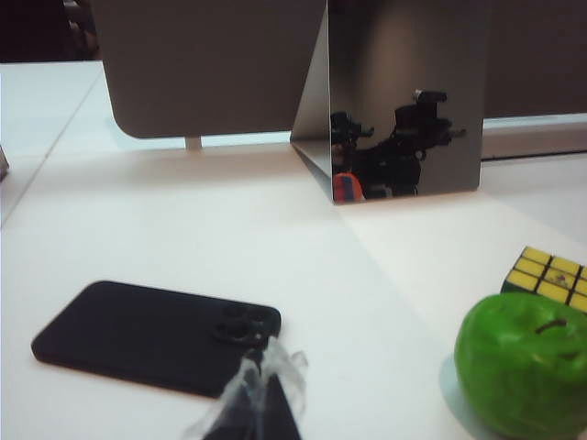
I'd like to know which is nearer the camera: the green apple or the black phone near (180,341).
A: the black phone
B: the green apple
B
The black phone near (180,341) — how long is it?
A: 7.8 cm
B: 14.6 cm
B
